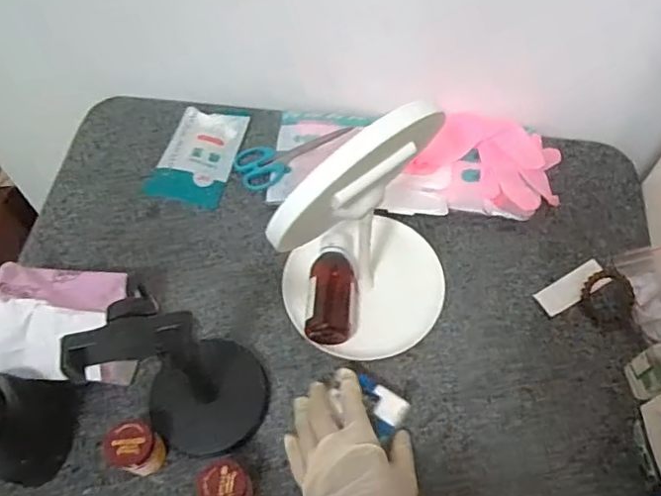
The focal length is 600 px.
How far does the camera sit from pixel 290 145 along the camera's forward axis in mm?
748

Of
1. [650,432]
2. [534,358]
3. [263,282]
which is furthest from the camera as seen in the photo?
[263,282]

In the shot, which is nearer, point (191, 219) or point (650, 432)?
point (650, 432)

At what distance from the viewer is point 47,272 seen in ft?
2.024

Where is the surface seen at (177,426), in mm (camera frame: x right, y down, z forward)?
(-141, 165, 562)

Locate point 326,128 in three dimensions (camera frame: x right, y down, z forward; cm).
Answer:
(-0.4, -15.3, 76.1)

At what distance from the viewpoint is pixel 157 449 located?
55.7 cm

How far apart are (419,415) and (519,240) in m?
0.232

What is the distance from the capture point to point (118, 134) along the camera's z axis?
76.5 cm

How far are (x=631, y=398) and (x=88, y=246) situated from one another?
601mm

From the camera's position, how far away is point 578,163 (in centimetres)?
71.6

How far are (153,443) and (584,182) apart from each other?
550 millimetres

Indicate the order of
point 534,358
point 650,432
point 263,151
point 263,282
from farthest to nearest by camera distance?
1. point 263,151
2. point 263,282
3. point 534,358
4. point 650,432

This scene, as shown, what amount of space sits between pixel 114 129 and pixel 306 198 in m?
0.433

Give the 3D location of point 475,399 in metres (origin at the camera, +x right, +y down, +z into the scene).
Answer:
(0.144, 0.149, 0.582)

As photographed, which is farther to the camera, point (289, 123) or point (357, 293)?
point (289, 123)

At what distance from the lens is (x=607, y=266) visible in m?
0.646

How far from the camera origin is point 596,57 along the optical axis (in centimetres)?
67.2

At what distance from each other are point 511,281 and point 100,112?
56.2 cm

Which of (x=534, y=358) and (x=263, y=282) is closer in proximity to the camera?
(x=534, y=358)

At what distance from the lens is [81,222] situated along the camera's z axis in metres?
0.705

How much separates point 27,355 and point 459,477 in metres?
0.406

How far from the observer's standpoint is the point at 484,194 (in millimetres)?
682
